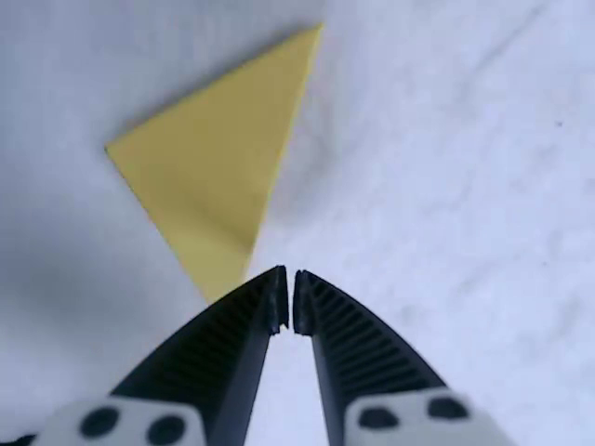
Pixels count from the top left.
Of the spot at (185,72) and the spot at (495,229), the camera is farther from the spot at (495,229).
